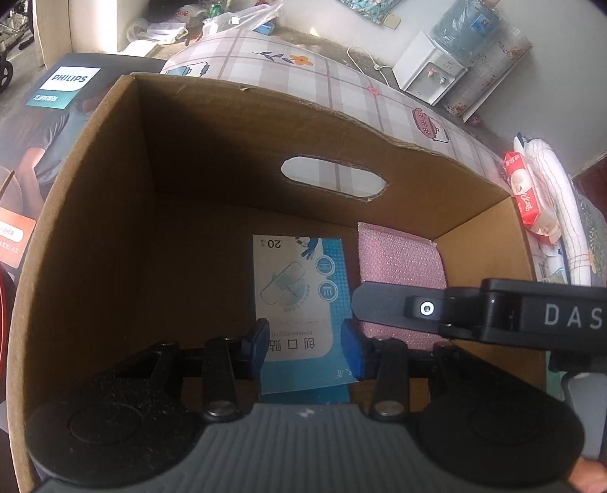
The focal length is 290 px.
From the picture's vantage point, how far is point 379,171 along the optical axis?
188mm

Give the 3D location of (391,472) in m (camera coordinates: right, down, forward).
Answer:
(0.016, 0.040, 0.037)

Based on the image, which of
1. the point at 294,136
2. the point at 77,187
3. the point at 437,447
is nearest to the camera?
the point at 437,447

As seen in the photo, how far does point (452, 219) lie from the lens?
0.759 ft

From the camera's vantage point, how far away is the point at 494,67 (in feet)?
3.774

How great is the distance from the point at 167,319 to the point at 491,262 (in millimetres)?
255

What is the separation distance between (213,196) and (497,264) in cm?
23.6

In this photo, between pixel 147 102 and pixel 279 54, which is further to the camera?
pixel 279 54

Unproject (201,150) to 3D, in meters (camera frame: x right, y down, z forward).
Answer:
(-0.065, -0.062, 0.168)

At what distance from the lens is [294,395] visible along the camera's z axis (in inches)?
6.89

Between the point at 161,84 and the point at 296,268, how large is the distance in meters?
0.150

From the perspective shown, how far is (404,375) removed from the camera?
0.073 meters

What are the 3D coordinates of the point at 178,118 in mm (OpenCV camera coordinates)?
(-72, -75, 142)

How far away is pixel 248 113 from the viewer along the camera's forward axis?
14.6 cm

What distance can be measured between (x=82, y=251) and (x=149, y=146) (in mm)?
90

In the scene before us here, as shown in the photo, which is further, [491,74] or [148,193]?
[491,74]

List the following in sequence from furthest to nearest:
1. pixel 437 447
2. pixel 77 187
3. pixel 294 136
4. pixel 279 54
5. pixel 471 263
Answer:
pixel 279 54 > pixel 471 263 > pixel 294 136 > pixel 77 187 > pixel 437 447

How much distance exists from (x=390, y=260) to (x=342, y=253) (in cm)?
4.4

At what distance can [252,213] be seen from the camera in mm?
231

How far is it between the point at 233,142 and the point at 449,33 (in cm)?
157.6

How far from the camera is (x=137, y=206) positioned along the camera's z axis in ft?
0.532

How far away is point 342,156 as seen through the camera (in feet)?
0.586
